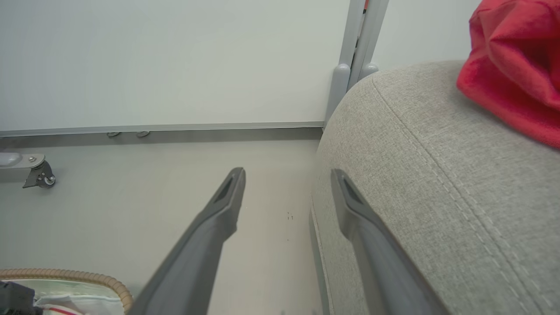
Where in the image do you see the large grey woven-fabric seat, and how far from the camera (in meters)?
(437,183), 0.136 meters

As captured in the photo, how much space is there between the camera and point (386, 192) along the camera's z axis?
0.163 metres

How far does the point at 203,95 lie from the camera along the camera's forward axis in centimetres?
52.9

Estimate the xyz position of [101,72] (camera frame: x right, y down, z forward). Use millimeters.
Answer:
(-404, -191, 472)

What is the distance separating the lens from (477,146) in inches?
5.34

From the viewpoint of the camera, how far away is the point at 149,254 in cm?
40.8

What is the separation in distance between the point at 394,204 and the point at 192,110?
1.740ft

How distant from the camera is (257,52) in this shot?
0.470 m

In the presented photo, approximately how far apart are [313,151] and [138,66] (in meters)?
0.475

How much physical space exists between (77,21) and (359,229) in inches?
24.10

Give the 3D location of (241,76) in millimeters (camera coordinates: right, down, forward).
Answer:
(-89, -189, 504)

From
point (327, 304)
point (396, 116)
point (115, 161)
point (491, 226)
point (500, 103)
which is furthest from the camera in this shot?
point (115, 161)

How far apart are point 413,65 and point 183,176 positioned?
52.8cm

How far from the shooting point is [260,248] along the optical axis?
1.383 feet

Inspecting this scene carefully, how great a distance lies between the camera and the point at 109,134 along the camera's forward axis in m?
0.653

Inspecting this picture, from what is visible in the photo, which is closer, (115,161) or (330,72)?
(330,72)

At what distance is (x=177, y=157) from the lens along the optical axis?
597 mm
